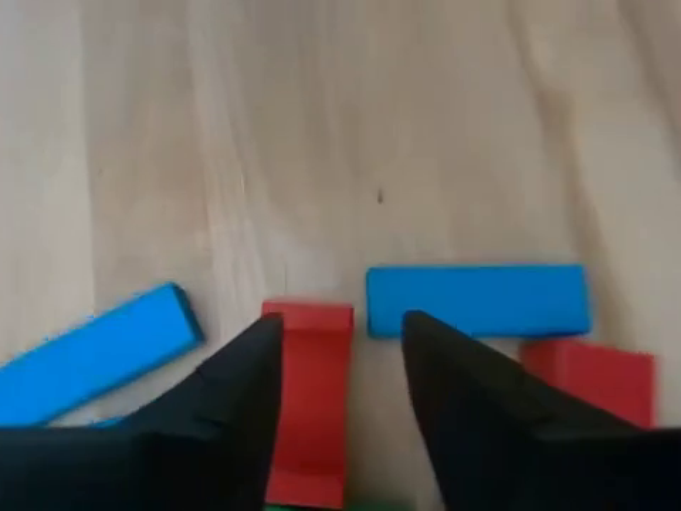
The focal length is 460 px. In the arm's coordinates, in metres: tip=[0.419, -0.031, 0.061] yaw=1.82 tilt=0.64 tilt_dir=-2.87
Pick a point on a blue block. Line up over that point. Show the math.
Blue block: at (477, 301)
Going straight down, the gripper lands at: (335, 357)
Gap right in the image ≈ 0.050 m
Gap up in the image ≈ 0.018 m
Image right, in the arm's axes = (cos(yaw), sin(yaw)) = (cos(1.82), sin(1.82)) = (-0.247, 0.969)
Image up, in the arm's axes = (-sin(yaw), cos(yaw)) = (-0.969, -0.247)
Move = gap right × image right + gap up × image up = 0.050 × (-0.247, 0.969) + 0.018 × (-0.969, -0.247) = (-0.030, 0.044) m
Goal = tip + move = (0.419, -0.031) + (-0.030, 0.044) = (0.389, 0.013) m
Length of the move = √((-0.030)² + 0.044²) = 0.053 m
Lined up already (within 0.02 m)? 0.053 ≥ 0.02, so no
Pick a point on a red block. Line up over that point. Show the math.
Red block: at (308, 391)
Going straight down, the gripper lands at: (335, 357)
Gap right in the image ≈ -0.009 m
Gap up in the image ≈ -0.011 m
Image right, in the arm's axes = (cos(yaw), sin(yaw)) = (cos(1.82), sin(1.82)) = (-0.247, 0.969)
Image up, in the arm's axes = (-sin(yaw), cos(yaw)) = (-0.969, -0.247)
Move = gap right × image right + gap up × image up = -0.009 × (-0.247, 0.969) + (-0.011) × (-0.969, -0.247) = (0.013, -0.006) m
Goal = tip + move = (0.419, -0.031) + (0.013, -0.006) = (0.432, -0.037) m
Length of the move = √(0.013² + (-0.006)²) = 0.014 m
Lined up already (within 0.02 m)? 0.014 < 0.02, so yes
